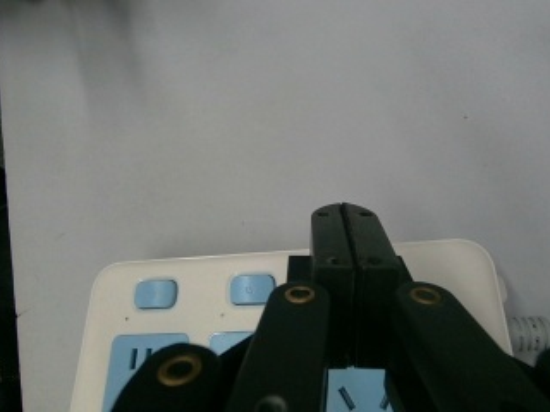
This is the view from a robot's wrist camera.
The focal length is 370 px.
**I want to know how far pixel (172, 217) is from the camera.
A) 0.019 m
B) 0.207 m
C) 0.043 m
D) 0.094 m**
B

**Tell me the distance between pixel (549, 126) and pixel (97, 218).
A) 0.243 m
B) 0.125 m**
A

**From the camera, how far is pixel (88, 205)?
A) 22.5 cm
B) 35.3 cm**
A

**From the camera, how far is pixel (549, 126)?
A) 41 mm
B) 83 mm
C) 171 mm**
C

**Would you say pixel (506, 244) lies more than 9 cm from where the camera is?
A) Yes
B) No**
A

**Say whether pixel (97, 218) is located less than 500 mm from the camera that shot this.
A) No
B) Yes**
B

